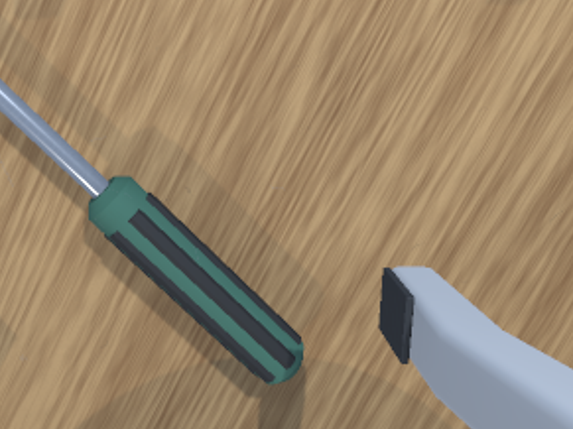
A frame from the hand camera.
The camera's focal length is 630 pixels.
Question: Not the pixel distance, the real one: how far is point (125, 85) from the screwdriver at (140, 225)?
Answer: 4.1 centimetres

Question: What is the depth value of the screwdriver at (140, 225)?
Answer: 17.1 centimetres

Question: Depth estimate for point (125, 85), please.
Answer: 17.5 centimetres

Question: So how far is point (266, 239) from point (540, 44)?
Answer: 10.0 centimetres

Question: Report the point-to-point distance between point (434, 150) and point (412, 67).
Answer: 2.7 centimetres

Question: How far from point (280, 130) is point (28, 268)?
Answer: 8.7 centimetres

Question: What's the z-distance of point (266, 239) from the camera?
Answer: 19.9 centimetres

